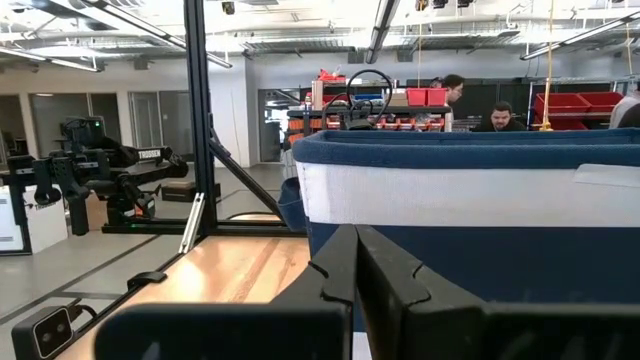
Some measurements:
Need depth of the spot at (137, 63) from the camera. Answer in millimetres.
4686 mm
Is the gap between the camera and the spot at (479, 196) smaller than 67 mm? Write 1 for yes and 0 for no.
0
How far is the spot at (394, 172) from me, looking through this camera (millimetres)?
145 mm
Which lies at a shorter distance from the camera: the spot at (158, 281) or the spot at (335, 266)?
The spot at (335, 266)
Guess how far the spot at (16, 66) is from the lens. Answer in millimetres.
4562 mm
